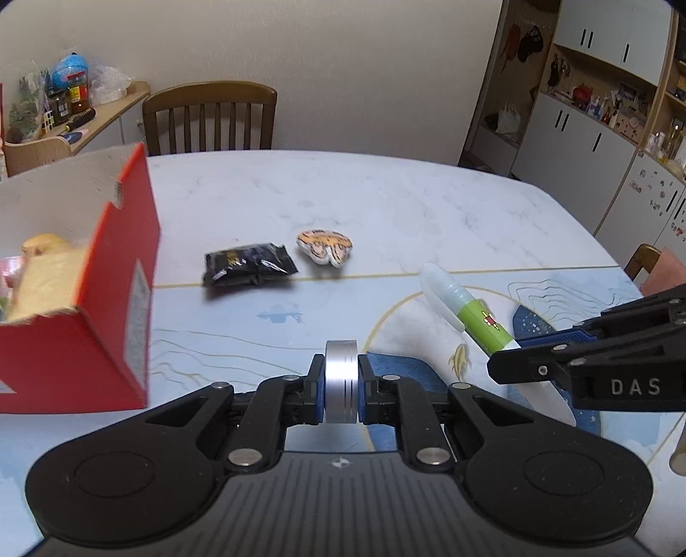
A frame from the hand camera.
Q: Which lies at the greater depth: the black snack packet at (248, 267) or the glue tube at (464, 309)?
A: The black snack packet.
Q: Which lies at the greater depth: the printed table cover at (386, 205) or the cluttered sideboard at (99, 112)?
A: The cluttered sideboard.
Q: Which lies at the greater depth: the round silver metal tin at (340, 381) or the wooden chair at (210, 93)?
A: The wooden chair.
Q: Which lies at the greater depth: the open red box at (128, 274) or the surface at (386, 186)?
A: The surface at (386, 186).
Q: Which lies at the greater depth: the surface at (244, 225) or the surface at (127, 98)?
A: The surface at (127, 98).
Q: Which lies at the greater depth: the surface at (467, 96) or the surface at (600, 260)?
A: The surface at (467, 96).
